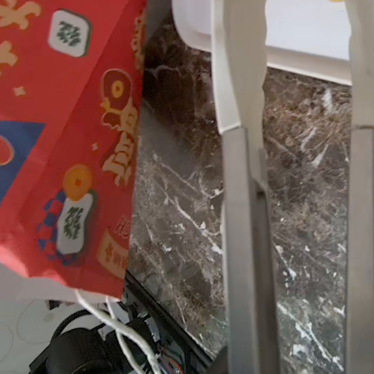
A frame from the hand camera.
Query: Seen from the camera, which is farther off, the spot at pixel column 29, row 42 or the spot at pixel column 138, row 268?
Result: spot at pixel column 138, row 268
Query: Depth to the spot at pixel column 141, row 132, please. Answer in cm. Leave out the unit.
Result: 53.0
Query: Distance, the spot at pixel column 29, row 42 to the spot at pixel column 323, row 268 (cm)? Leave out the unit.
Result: 27.0
